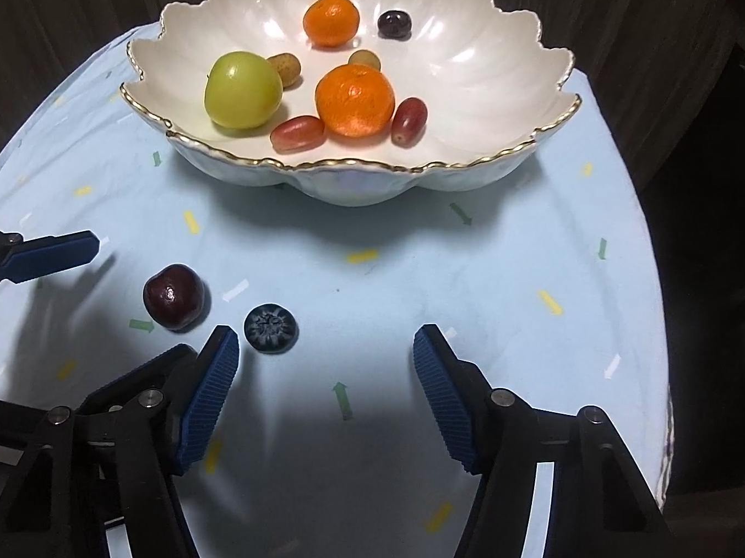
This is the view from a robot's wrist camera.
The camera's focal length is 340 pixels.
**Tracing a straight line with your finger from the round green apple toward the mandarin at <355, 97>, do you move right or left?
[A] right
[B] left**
[A] right

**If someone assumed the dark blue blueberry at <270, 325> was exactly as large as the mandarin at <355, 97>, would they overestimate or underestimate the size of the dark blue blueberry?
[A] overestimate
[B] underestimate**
[A] overestimate

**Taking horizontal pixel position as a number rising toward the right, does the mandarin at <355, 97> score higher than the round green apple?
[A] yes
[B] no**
[A] yes

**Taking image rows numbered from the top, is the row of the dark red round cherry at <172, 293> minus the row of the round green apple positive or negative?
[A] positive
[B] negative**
[A] positive

